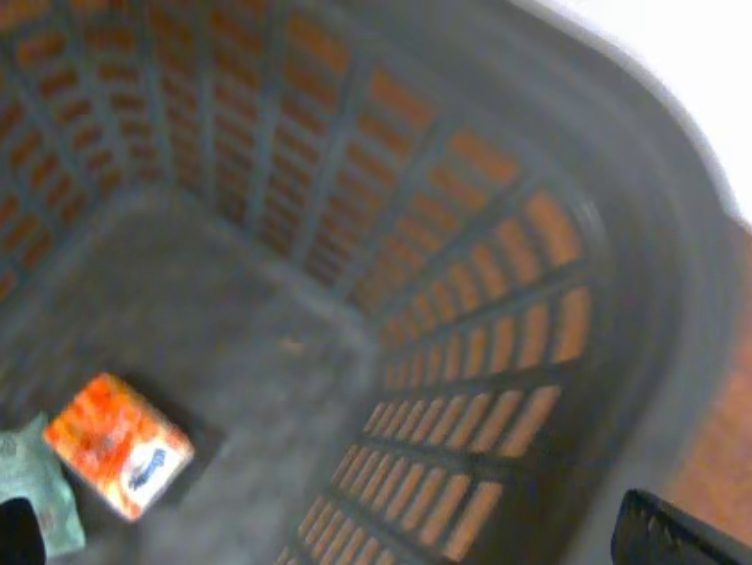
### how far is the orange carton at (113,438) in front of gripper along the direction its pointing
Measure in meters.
0.201 m

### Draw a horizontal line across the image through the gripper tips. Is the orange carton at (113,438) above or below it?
above

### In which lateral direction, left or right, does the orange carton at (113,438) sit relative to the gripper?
left

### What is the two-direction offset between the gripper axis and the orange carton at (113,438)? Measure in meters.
left 0.127 m, then down 0.136 m

